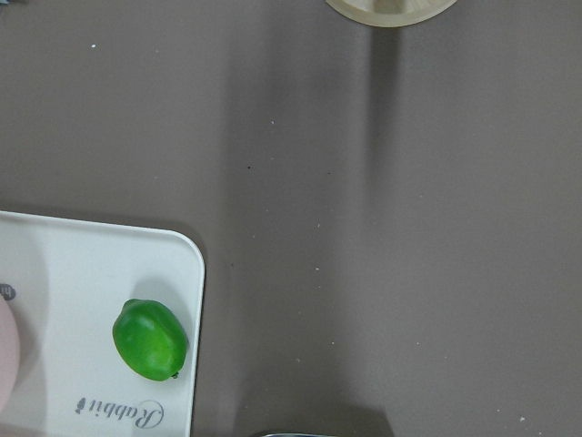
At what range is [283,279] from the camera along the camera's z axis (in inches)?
14.15

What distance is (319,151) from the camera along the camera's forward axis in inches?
13.83

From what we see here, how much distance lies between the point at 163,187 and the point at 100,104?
96 millimetres

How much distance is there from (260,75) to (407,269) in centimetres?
20.3

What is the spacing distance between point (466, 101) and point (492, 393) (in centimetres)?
23.4

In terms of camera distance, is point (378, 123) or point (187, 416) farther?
point (187, 416)

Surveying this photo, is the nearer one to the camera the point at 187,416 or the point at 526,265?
the point at 526,265

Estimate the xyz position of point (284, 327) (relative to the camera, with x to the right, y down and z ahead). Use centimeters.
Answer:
(-0.7, 9.4, 36.0)

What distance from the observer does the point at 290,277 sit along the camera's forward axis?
1.176 feet

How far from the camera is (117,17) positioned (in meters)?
0.375

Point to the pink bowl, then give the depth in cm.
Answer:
(5,355), 33.3 cm

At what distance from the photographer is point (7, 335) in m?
0.343

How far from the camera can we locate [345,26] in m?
0.345

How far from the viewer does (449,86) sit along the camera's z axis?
0.334 meters

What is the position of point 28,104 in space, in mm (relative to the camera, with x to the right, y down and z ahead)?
(-246, -105, 391)

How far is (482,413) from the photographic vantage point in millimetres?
338

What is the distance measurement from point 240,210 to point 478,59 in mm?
227
